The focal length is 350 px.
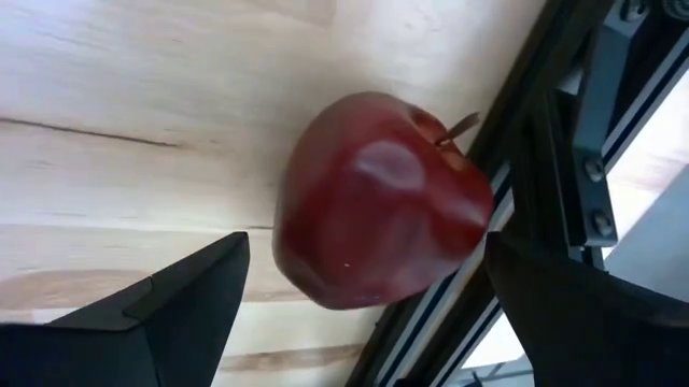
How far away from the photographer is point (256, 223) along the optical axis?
154 millimetres

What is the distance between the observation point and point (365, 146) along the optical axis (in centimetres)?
9.3

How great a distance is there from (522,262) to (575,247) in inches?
1.76

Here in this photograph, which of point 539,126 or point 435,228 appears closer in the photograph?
point 435,228

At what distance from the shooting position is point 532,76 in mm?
142

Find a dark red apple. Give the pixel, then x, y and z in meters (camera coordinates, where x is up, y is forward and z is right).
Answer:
(377, 204), at (-0.004, 0.094, 0.009)

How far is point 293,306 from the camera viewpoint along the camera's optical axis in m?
0.194

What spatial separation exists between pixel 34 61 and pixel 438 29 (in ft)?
0.427

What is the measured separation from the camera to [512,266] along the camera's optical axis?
0.318 feet

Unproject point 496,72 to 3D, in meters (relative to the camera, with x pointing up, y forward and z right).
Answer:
(0.051, 0.150, 0.066)

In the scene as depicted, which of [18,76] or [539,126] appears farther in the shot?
[539,126]

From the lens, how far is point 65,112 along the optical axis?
0.352 ft

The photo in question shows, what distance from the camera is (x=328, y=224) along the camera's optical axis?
98mm

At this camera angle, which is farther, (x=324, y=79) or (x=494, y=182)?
(x=494, y=182)

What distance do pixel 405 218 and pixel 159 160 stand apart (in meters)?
0.090

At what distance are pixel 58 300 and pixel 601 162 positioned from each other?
0.723 ft

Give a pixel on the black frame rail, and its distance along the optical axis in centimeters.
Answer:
(538, 161), 13.3 centimeters

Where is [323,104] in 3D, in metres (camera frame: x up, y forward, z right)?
(0.032, 0.133, -0.007)

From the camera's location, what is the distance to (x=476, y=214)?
102mm
